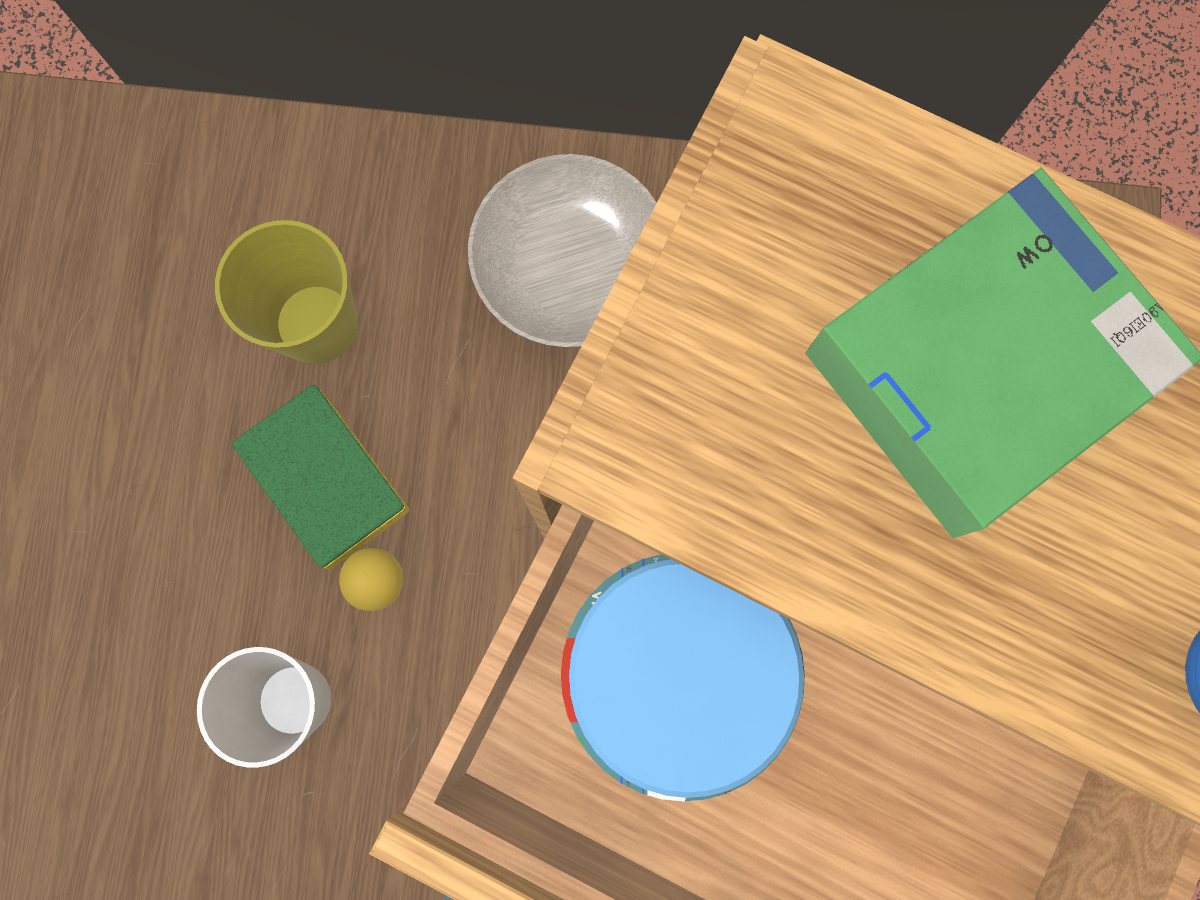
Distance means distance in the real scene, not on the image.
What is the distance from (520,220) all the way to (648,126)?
56.7 cm

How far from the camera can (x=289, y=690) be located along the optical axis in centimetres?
77.5

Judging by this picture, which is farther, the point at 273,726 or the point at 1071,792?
the point at 273,726

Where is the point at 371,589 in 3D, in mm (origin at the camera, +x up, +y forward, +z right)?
(-92, 750, -151)

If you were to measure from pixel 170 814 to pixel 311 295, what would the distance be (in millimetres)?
371

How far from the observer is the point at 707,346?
39.4 cm

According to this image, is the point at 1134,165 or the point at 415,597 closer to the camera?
the point at 415,597

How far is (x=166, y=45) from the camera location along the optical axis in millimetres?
1271

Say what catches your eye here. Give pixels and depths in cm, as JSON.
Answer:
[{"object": "cup", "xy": [261, 706], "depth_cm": 77.3}, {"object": "box", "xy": [1001, 355], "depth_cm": 35.8}]

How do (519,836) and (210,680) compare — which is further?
(210,680)

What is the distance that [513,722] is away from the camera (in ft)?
1.641

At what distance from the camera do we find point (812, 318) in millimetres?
395

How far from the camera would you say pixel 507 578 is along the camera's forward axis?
0.792m

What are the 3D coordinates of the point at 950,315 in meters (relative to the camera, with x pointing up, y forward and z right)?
(0.043, 0.361, 0.111)

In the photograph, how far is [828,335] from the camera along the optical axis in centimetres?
36.1

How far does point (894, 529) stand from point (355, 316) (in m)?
0.511

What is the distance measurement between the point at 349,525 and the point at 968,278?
51.0cm

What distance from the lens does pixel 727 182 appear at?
15.90 inches
